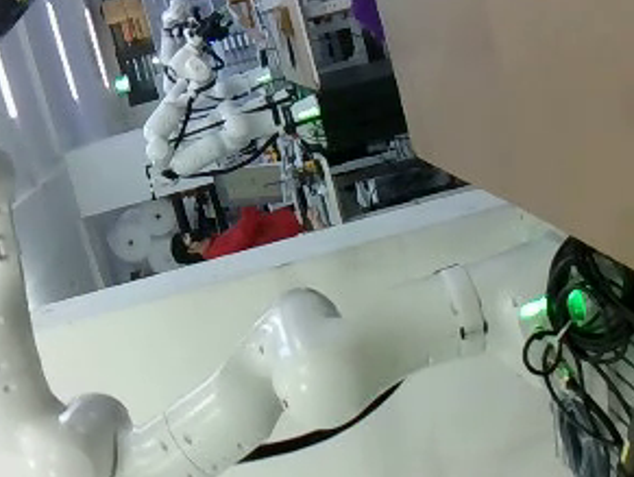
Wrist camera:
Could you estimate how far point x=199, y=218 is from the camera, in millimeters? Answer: Looks like 3874 millimeters.
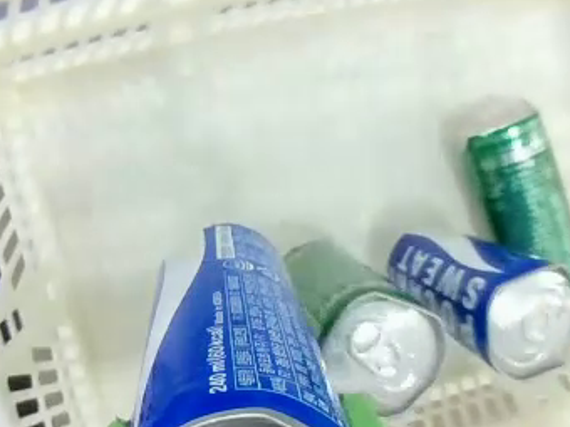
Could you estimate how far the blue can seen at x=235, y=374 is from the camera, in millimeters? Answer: Looks like 127 millimeters.
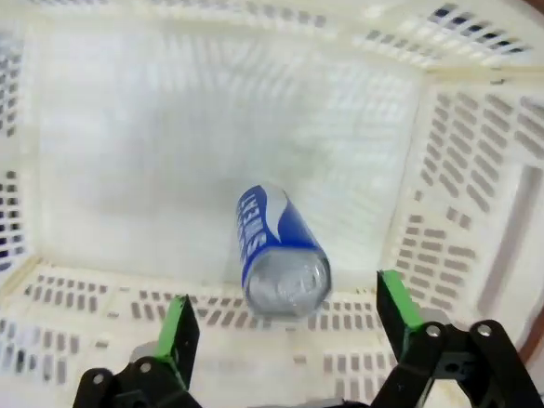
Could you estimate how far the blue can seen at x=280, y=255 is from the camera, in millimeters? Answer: Looks like 180 millimeters.
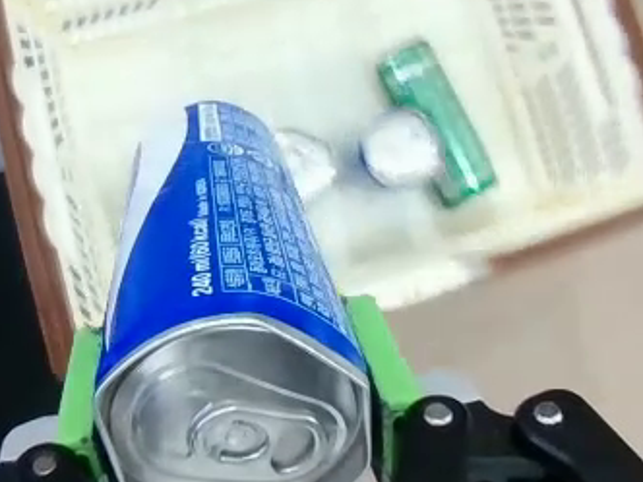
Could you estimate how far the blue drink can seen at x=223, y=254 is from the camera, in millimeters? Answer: Looks like 140 millimeters.
